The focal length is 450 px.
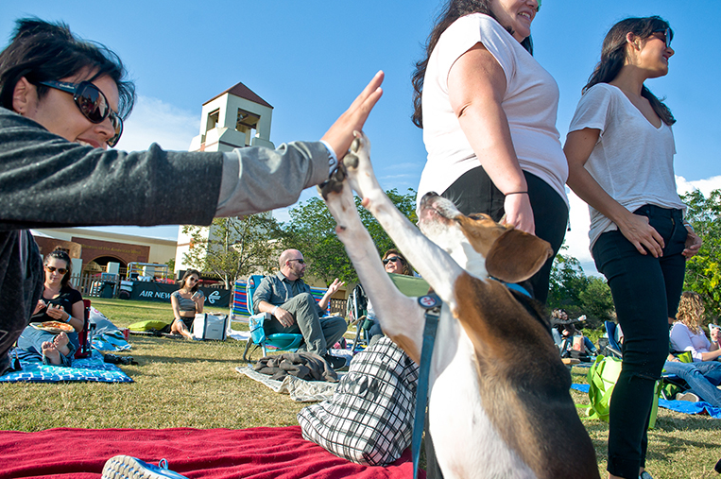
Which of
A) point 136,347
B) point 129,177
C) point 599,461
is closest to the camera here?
point 129,177

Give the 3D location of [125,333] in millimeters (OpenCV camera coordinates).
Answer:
(-4302, 1710, 8269)

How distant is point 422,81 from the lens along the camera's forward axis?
256cm

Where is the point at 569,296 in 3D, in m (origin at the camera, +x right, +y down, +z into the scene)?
(20.94, 5.68, 45.20)

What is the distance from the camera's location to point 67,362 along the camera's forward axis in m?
5.60

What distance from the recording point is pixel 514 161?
1.76 metres

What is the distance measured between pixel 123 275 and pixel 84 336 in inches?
1638

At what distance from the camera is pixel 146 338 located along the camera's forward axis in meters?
9.54

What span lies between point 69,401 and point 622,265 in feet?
15.2

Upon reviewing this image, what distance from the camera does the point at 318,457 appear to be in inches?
124

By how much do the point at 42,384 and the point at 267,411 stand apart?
7.76 ft

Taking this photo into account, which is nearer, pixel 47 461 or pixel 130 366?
pixel 47 461

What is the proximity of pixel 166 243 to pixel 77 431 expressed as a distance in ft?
169

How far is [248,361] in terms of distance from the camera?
7591 mm

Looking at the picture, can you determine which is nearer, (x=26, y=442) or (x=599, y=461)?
(x=26, y=442)

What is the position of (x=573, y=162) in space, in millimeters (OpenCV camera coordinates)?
(1302, -469, 2758)

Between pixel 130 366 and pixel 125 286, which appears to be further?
pixel 125 286

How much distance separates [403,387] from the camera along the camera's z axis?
3145 mm

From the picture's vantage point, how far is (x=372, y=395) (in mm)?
3118

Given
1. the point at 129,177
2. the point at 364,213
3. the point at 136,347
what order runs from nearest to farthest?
the point at 129,177 < the point at 136,347 < the point at 364,213

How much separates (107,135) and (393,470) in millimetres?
2599

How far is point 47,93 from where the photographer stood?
1.51 meters

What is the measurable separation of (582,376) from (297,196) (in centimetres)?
926
